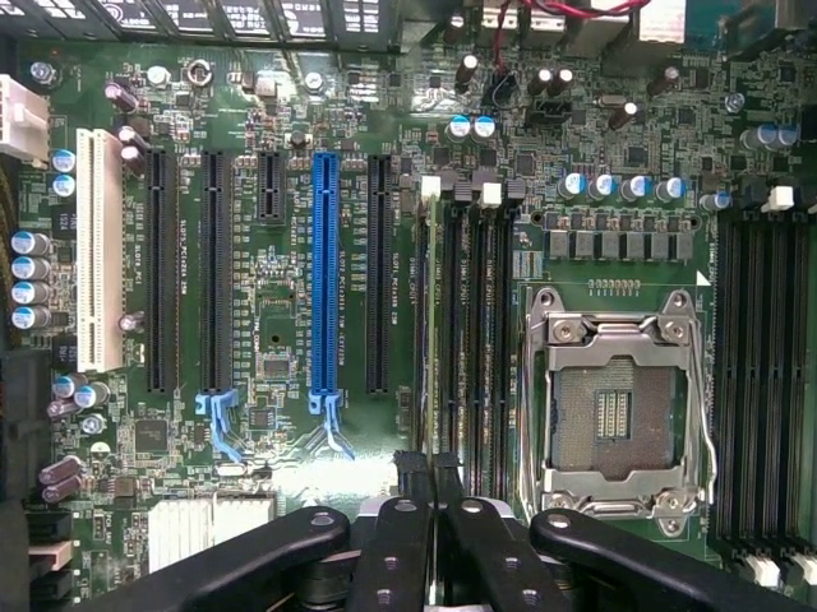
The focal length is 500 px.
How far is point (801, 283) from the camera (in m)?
0.207
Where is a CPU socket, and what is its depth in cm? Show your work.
Position in the image: (614, 434)
Edge pixels: (615, 516), (621, 312)
Size in the image = √((621 − 615)² + (516 − 312)²) = 204 px
Actual size ≈ 8.3 cm
Depth = focal length × actual size / size in the image = 500 × 8.3 / 204 = 20.3 cm
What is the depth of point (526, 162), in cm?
20.0
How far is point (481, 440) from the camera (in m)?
0.200
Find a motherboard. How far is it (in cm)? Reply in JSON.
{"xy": [301, 268], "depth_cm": 19.5}
